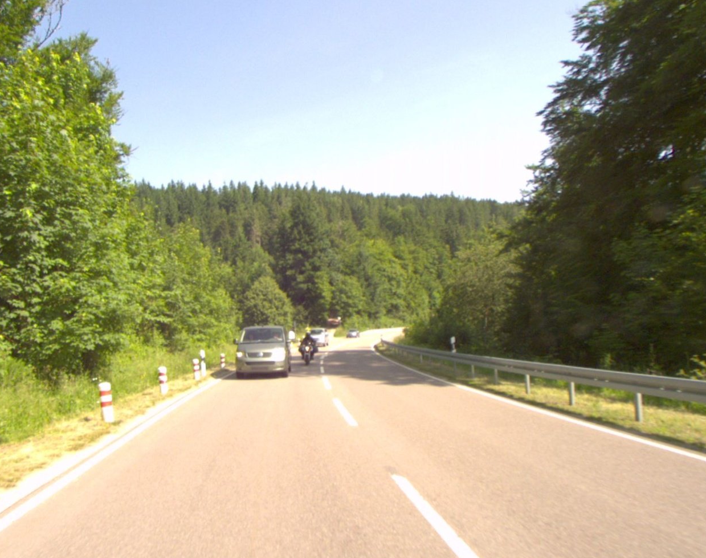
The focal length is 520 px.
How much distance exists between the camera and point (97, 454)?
6858 millimetres

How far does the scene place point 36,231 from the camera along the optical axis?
37.6ft

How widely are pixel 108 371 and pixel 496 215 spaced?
58.4 m

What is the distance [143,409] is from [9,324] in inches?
155

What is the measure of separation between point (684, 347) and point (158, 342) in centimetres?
1897

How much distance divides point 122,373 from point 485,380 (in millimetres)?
11659

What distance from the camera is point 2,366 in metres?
9.98

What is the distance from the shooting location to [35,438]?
7.46 metres

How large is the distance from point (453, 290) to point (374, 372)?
150 ft

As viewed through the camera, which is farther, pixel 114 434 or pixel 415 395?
pixel 415 395

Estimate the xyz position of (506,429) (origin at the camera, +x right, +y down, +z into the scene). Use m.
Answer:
(2.47, 2.56, 9.09)

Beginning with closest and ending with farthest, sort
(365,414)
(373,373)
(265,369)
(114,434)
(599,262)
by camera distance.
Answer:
(114,434), (365,414), (265,369), (373,373), (599,262)

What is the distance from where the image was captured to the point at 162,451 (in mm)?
7098

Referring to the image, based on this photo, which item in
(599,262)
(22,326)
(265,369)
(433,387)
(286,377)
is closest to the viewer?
(22,326)

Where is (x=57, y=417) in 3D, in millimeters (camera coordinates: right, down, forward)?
(-6317, 2911, 9876)

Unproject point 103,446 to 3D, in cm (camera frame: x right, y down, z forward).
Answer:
(-397, 263, 742)

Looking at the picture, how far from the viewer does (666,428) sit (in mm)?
9571

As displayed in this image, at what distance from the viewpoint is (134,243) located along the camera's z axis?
1806cm

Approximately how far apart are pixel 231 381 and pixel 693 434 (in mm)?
13207

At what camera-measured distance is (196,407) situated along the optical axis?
1160cm

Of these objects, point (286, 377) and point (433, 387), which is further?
point (286, 377)

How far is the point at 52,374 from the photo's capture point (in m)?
11.7

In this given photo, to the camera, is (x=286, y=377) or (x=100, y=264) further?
(x=286, y=377)
